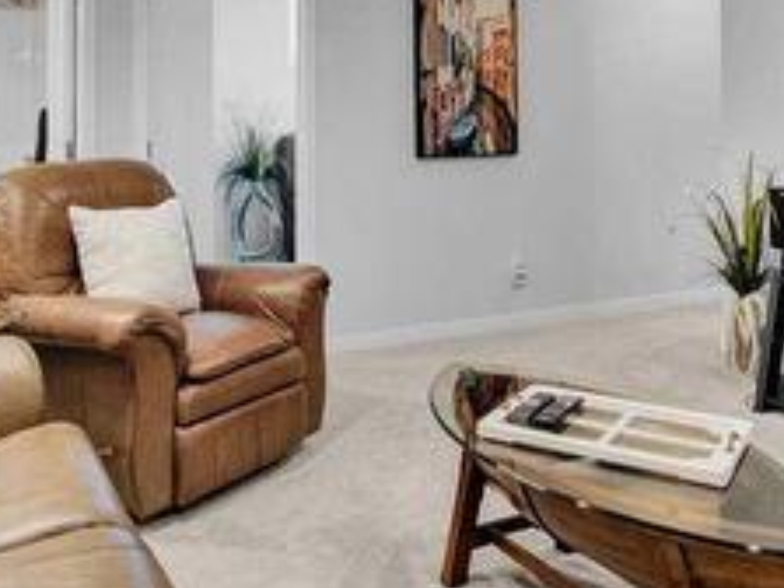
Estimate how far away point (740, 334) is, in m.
4.031
